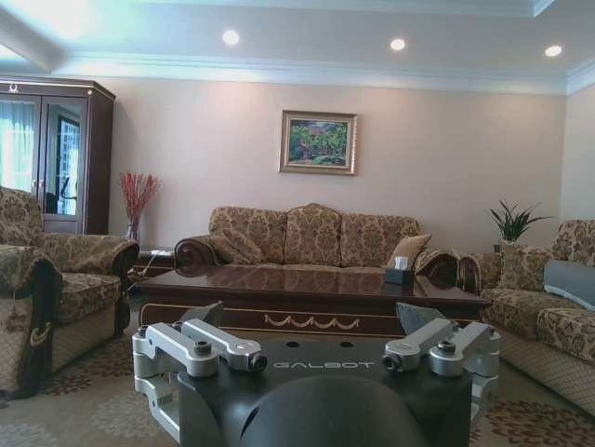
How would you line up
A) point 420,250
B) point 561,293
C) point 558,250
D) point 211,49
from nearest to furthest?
point 561,293
point 558,250
point 420,250
point 211,49

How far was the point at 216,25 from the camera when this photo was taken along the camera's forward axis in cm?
319.1

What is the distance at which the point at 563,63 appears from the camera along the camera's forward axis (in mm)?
3561

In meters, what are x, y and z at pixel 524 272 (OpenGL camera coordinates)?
(1.537, -0.309, -2.399)

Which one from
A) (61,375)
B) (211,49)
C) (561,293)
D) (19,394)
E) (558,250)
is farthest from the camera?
(211,49)

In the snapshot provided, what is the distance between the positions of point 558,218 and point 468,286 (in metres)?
1.849

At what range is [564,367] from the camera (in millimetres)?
1753

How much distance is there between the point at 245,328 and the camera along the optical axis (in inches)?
68.80

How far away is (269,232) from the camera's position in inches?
137.65

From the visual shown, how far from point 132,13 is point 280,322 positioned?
115.14 inches

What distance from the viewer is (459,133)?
3789 millimetres

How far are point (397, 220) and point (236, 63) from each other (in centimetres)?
230.9

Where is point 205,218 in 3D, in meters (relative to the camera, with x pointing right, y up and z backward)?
(-0.918, 0.079, -3.830)

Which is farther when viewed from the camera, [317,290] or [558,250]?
[558,250]

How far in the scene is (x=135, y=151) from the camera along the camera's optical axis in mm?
3822

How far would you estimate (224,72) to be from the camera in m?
3.811

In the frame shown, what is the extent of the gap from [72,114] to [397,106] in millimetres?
3222

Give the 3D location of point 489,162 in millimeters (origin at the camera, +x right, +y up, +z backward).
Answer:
(2049, 662, -3781)

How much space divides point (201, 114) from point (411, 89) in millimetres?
2218

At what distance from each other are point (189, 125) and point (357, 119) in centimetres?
176.2

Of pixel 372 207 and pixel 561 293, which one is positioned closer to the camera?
pixel 561 293

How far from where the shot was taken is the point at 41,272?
1.556m
